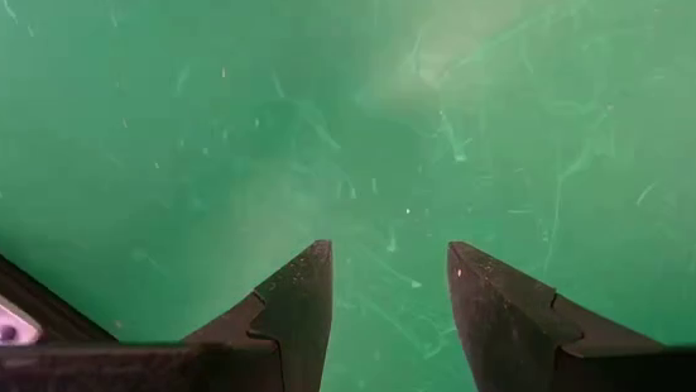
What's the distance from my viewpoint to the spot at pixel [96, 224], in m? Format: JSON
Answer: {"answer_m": 0.202}
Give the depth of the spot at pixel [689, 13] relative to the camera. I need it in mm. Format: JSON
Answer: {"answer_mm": 199}
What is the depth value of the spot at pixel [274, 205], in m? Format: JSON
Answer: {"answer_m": 0.207}
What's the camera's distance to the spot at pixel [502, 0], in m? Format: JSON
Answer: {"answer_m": 0.189}
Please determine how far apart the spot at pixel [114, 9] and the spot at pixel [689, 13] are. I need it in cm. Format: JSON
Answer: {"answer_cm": 27.4}
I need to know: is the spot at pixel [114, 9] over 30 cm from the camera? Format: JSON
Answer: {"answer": false}
